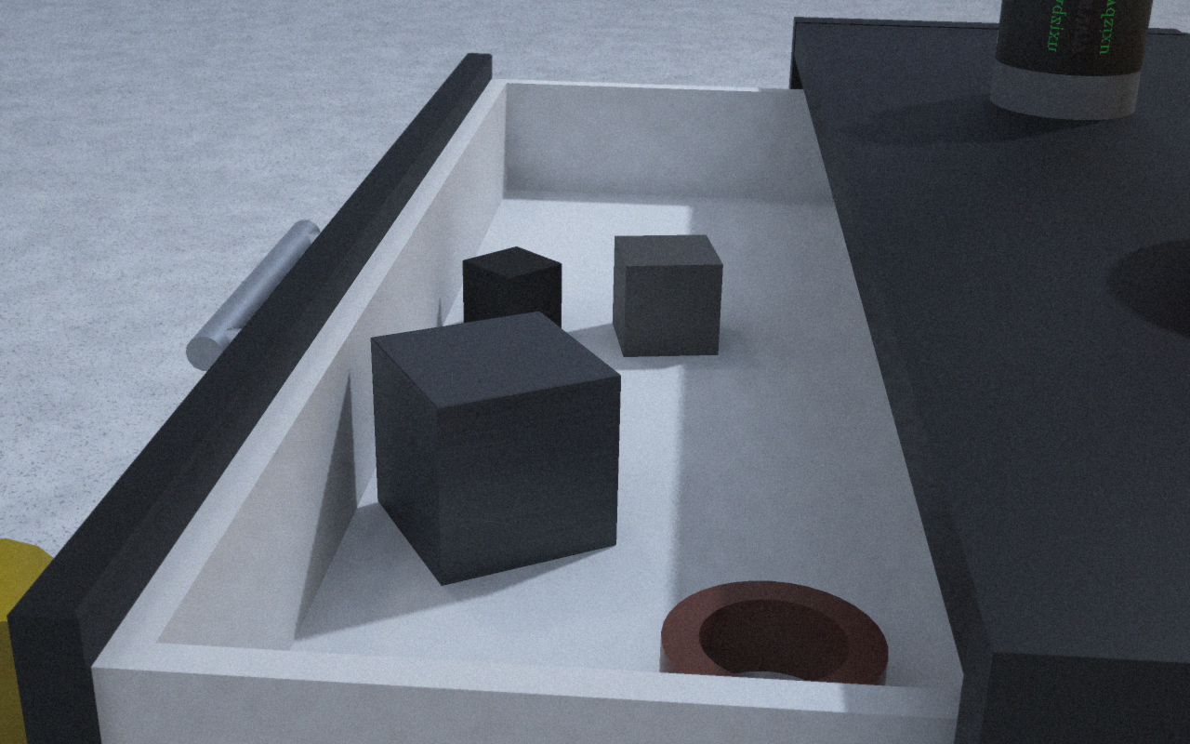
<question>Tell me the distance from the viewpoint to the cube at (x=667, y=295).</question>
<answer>around 19.5 inches</answer>
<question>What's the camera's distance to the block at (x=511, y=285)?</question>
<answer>around 19.8 inches</answer>
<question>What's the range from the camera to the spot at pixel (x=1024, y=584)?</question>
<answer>around 8.5 inches</answer>
